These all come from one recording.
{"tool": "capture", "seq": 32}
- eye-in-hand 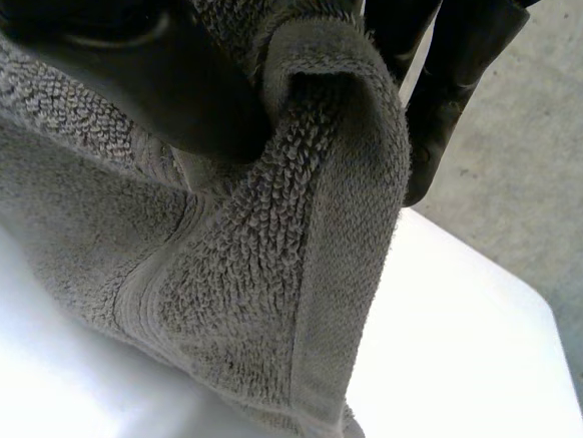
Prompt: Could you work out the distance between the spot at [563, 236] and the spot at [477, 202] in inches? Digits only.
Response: 5.6

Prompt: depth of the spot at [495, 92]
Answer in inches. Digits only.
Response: 24.9

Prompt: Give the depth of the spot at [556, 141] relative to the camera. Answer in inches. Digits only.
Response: 24.5

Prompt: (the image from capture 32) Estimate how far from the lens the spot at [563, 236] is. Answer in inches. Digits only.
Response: 26.2

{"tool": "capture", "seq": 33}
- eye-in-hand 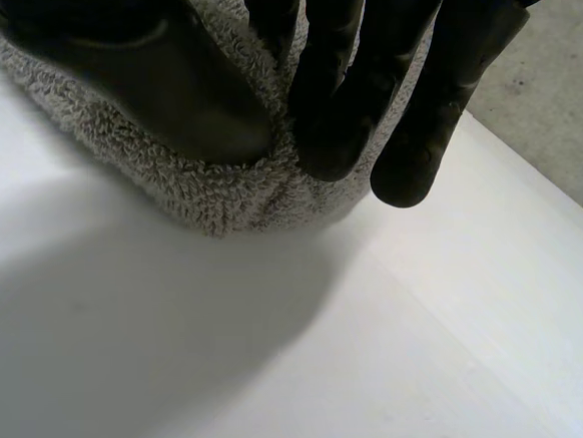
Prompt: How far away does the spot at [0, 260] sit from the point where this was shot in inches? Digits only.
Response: 3.7

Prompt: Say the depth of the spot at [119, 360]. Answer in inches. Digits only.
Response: 3.8

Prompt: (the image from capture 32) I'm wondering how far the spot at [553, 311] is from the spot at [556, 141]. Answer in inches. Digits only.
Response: 11.8

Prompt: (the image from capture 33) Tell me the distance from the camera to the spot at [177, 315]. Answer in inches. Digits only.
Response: 4.4

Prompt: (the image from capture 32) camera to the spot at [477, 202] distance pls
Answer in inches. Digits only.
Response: 27.6

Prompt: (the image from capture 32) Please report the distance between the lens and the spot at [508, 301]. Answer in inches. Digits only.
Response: 25.8

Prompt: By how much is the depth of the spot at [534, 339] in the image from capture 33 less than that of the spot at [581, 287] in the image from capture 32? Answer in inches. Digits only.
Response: 18.4

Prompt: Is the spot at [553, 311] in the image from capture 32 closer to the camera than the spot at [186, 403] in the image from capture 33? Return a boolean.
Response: false

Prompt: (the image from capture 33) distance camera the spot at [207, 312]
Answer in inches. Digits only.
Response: 4.7

